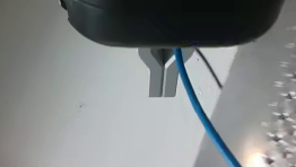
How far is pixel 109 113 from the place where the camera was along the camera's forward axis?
1293mm

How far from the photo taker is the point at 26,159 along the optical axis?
1413mm

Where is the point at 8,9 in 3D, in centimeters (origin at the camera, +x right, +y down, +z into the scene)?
(-84.2, -44.7, 204.1)

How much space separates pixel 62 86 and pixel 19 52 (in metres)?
0.449

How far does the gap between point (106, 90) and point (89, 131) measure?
0.171 meters

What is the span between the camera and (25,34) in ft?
6.014

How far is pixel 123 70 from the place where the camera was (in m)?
1.352

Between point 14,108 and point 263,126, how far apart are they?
4.896 ft

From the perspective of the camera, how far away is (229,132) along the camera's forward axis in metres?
0.317

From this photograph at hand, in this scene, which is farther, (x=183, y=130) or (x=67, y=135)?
(x=67, y=135)

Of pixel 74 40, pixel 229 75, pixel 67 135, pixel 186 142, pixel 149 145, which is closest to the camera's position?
pixel 229 75

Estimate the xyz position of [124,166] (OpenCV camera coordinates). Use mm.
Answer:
(-78, 280, 1158)

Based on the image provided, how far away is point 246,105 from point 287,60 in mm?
55

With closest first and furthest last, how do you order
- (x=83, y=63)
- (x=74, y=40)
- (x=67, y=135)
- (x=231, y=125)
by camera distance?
(x=231, y=125), (x=67, y=135), (x=83, y=63), (x=74, y=40)

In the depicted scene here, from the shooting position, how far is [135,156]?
1.152 m

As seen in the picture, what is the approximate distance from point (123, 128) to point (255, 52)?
0.930 m

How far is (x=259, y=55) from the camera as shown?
0.336 meters

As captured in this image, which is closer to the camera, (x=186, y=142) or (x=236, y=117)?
(x=236, y=117)

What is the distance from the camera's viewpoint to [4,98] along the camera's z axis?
1.674 metres

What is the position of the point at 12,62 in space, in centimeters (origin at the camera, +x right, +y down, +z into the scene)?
(-70.7, -11.0, 177.6)

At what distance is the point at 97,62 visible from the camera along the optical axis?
57.10 inches

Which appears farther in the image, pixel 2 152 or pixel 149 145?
pixel 2 152

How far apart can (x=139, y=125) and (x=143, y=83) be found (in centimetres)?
16.7
